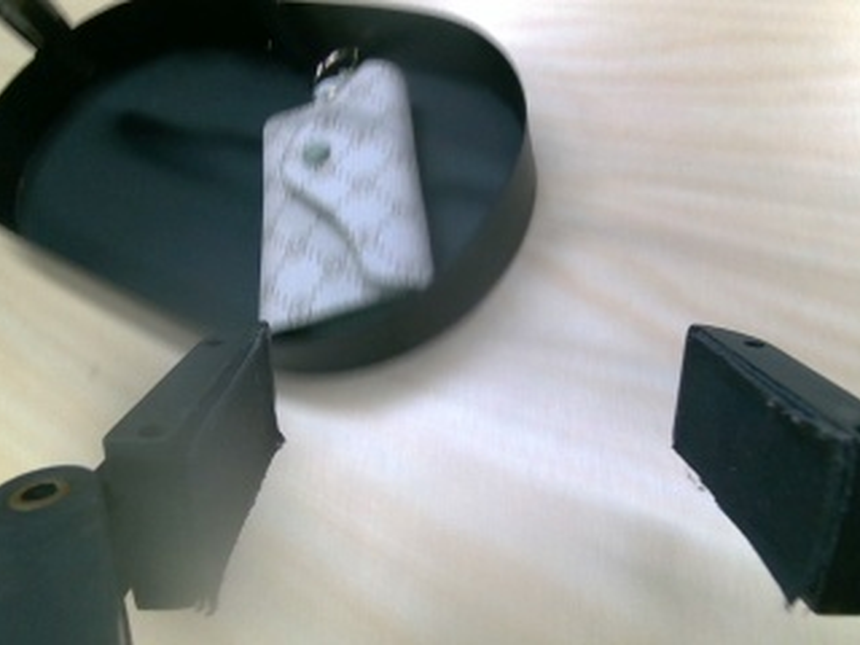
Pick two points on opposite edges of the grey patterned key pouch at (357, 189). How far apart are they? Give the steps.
Actual size ≈ 5.7 cm
Edge pixels: (265, 203), (416, 181)
Apparent size = √((416 - 265)² + (203 - 181)²) = 153 px
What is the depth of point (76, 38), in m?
0.316
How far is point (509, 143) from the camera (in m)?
0.220
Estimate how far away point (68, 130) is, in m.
0.322
